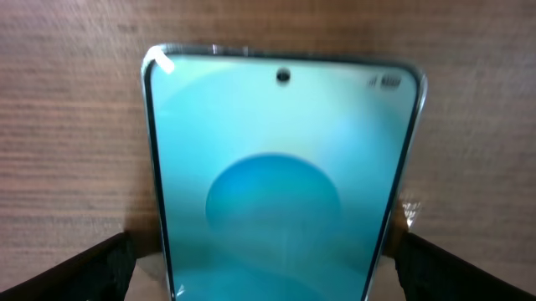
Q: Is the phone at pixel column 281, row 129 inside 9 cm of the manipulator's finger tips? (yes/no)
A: yes
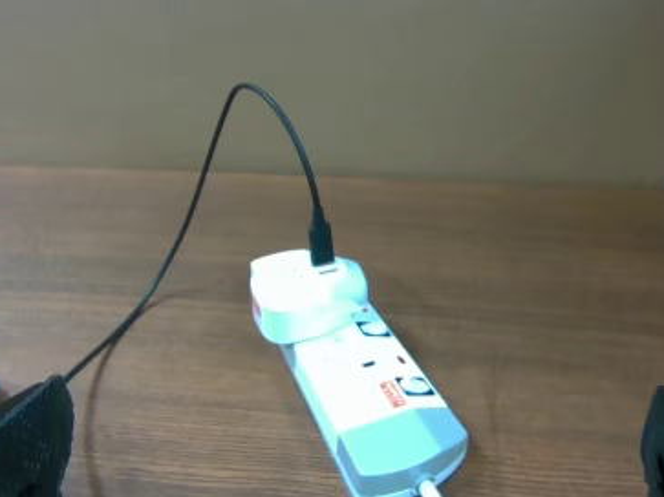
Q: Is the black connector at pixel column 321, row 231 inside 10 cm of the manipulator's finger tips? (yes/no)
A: no
